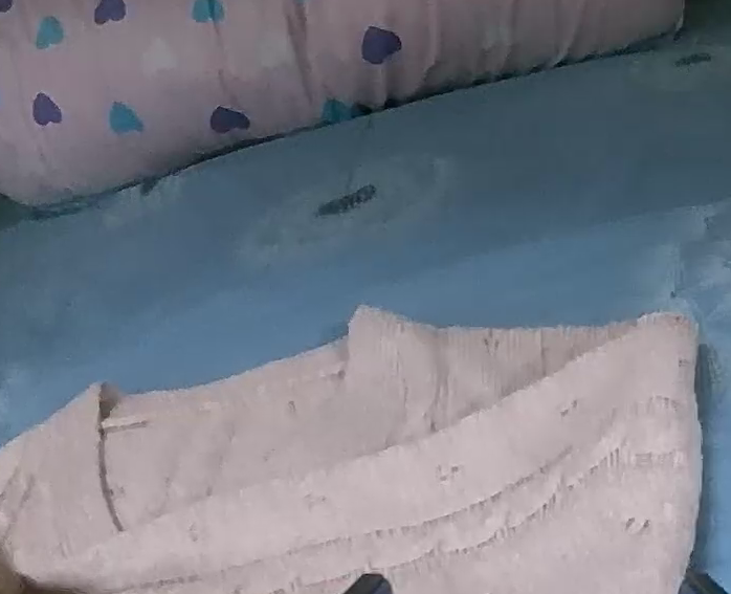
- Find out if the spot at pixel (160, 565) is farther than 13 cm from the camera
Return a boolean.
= True
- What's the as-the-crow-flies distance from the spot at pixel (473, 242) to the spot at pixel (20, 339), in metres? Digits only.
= 0.402
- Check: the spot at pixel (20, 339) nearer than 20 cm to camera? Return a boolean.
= False
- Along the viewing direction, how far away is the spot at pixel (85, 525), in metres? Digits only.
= 0.337
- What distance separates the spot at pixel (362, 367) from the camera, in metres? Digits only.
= 0.356
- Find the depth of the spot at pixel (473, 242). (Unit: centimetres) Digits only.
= 45.7
